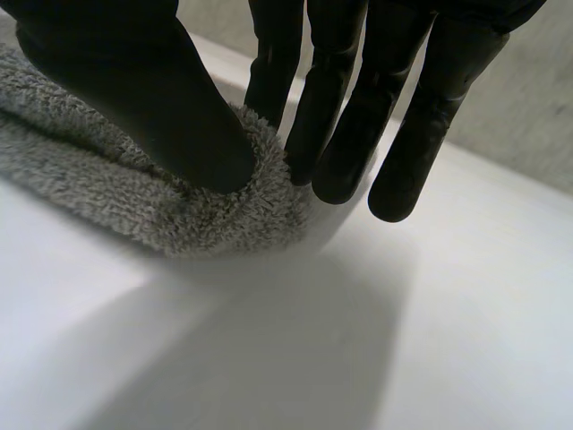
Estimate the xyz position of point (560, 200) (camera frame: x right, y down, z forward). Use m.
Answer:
(0.403, -0.017, 0.508)

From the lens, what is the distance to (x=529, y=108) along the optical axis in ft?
1.75

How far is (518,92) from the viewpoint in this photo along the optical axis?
0.53 metres

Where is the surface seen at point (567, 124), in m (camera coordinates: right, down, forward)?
(0.420, -0.130, 0.517)

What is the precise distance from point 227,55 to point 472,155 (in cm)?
49.0

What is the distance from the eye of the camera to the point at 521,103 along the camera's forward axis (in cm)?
53.6

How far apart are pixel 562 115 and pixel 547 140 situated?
0.128 ft

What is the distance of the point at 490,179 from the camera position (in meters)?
0.49

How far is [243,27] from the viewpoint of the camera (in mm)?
711

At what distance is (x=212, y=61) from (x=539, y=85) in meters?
0.54

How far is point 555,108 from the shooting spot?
51.9 centimetres

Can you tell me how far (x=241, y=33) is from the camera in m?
0.72

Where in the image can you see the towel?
(115, 193)

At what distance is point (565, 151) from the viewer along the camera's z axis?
528 mm
